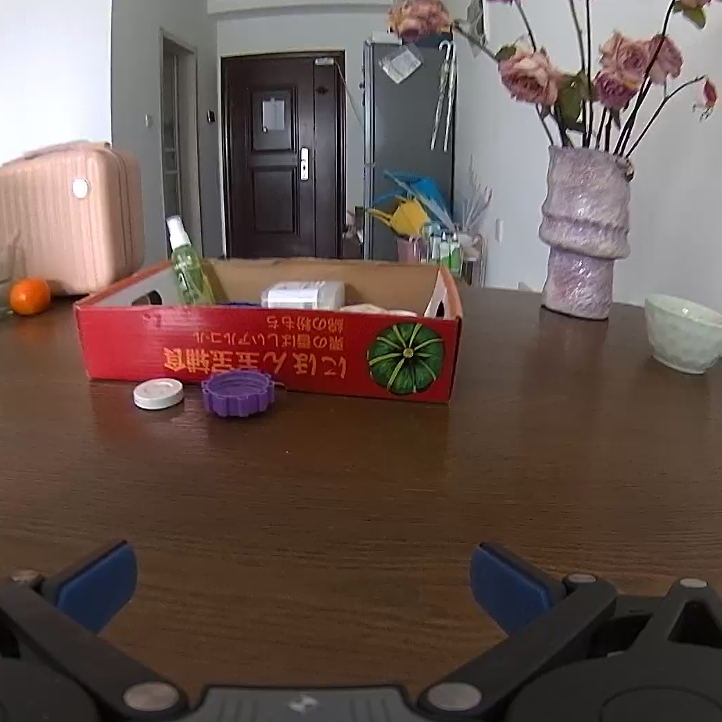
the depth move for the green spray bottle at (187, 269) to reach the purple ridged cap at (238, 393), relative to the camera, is closer
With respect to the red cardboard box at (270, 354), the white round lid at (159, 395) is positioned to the left in the frame.
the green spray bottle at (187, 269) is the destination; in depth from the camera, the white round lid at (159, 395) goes farther
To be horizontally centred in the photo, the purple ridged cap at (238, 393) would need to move right.
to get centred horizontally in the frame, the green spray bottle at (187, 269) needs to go right.
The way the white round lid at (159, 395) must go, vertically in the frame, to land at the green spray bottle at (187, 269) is up.
